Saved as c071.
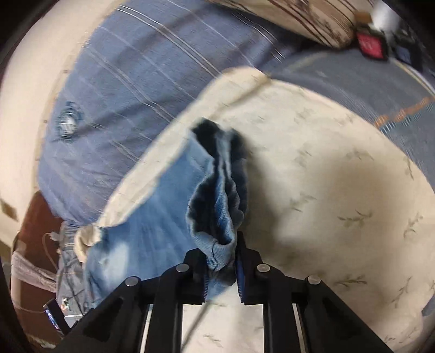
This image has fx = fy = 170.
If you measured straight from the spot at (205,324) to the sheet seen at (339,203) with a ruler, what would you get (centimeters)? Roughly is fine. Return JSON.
{"value_cm": 19}
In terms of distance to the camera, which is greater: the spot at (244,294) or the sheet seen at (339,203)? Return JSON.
{"value": "sheet seen at (339,203)"}
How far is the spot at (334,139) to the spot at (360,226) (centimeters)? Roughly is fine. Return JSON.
{"value_cm": 9}
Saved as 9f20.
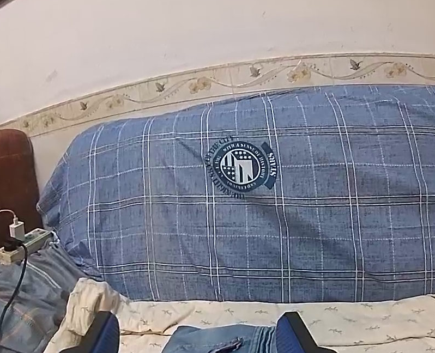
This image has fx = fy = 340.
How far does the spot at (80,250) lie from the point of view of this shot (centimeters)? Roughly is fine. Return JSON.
{"value_cm": 76}
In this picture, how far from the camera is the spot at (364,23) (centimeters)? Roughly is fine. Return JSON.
{"value_cm": 88}
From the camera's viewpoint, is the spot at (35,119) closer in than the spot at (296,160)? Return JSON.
{"value": false}
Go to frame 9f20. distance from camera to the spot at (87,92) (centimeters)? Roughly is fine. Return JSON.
{"value_cm": 111}
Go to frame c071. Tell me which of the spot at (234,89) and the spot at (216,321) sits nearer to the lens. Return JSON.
{"value": "spot at (216,321)"}
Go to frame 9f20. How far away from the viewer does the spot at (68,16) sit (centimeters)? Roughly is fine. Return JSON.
{"value_cm": 108}
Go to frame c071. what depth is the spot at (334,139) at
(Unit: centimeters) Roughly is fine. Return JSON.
{"value_cm": 13}
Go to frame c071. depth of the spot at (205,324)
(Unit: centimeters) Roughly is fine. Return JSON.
{"value_cm": 15}
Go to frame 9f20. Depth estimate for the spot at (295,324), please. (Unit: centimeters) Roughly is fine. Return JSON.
{"value_cm": 10}
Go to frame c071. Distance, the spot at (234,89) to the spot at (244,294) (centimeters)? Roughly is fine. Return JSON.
{"value_cm": 30}
